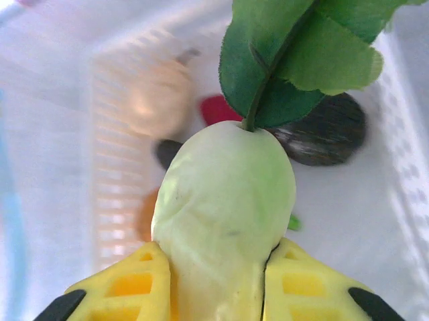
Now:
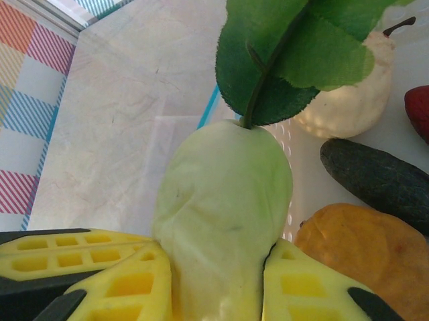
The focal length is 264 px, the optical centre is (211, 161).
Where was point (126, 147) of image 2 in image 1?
[19, 163]
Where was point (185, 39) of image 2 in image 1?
[60, 59]
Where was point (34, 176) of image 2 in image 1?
out of view
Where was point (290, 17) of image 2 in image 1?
on the gripper
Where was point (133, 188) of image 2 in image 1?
[29, 199]
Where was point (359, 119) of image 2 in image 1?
[162, 125]
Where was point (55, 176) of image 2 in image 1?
out of view
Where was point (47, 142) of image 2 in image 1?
out of view
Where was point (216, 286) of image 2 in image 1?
moved
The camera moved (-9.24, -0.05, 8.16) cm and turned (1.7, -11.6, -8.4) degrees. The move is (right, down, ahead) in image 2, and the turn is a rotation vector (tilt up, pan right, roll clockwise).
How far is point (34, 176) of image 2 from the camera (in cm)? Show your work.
Match in image 1: out of view, so can't triangulate
Estimated depth ≈ 59.7 cm
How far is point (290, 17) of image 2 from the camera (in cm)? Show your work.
Match in image 1: it moves with the camera, so can't triangulate
Estimated depth ≈ 6.2 cm
